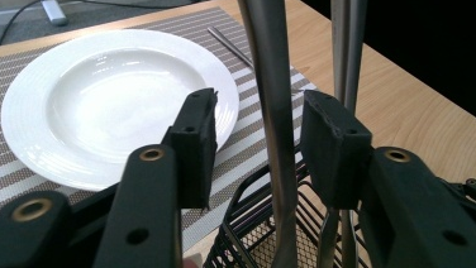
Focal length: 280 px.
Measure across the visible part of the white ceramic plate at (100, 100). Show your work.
True span: about 21.0 cm
Opposite edges: (7, 142), (226, 66)
Span in pixels = sqrt((226 - 7)^2 + (142 - 66)^2) = 232 px
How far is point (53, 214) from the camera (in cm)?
5.5
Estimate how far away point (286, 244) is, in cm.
9.8
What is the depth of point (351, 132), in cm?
7.9
